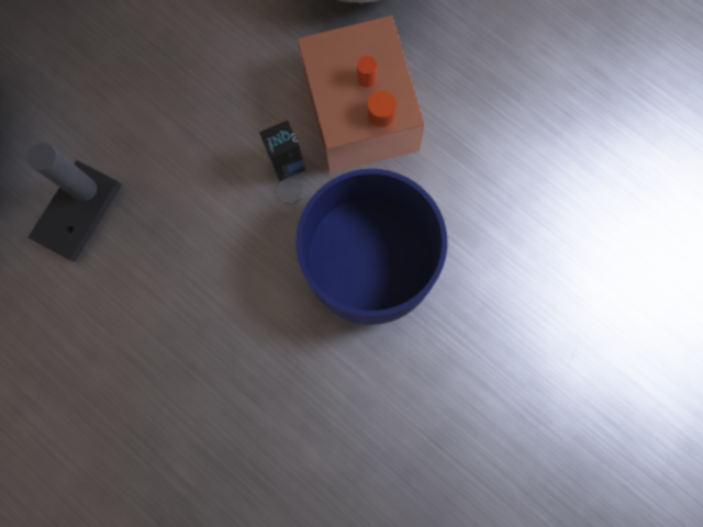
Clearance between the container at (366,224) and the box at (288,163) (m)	0.034
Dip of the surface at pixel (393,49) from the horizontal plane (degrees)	0
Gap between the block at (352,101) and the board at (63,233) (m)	0.151
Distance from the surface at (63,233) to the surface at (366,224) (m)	0.218
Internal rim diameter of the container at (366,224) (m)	0.090
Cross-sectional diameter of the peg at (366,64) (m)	0.013
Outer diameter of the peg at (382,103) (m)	0.019
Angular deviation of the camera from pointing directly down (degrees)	11
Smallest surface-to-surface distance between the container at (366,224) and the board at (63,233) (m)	0.144
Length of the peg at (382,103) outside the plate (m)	0.017
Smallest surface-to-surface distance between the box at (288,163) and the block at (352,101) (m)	0.017
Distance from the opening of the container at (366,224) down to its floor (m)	0.050
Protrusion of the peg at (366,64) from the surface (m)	0.020
